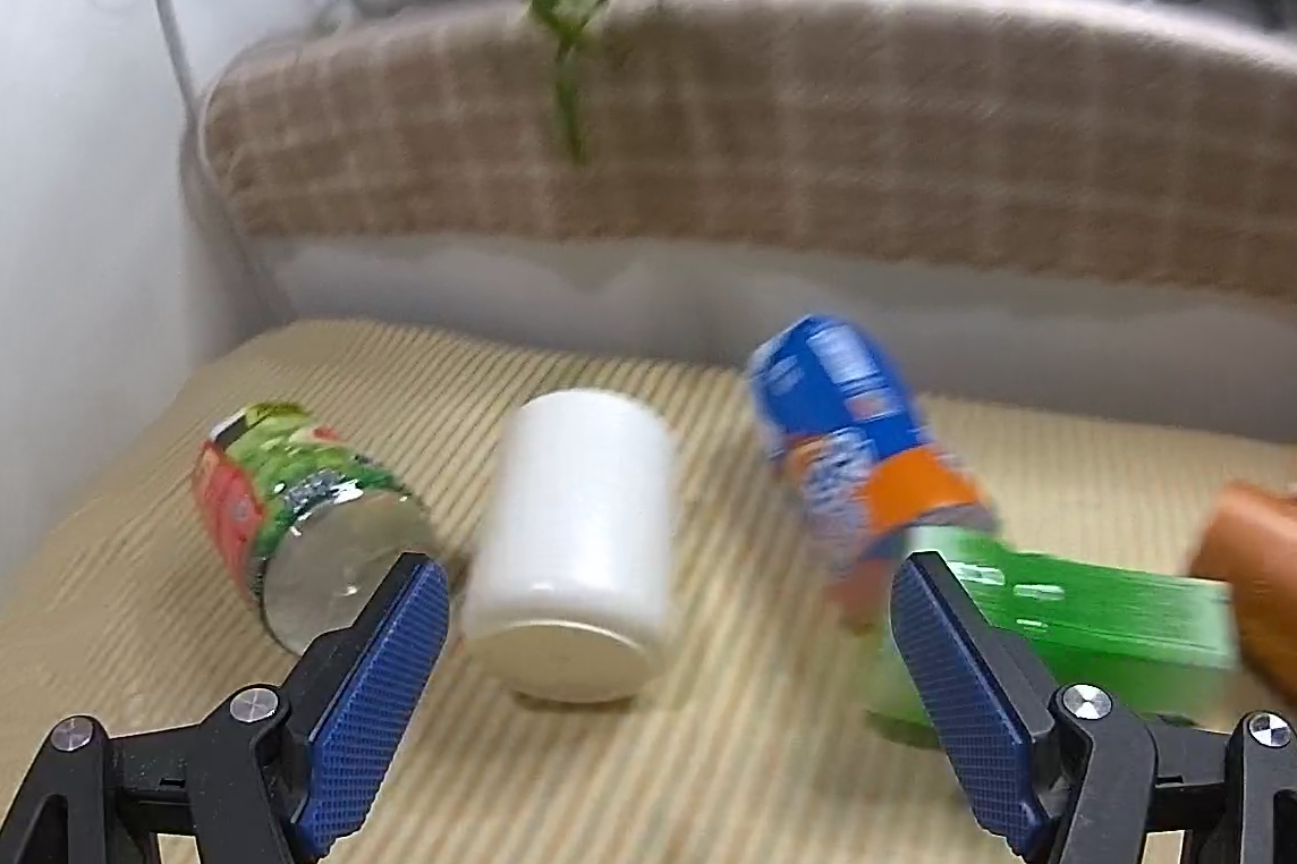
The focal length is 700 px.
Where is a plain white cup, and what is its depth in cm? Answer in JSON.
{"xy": [567, 606], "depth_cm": 19.6}
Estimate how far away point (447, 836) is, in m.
0.19
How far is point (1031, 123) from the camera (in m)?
0.27
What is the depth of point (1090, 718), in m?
0.07
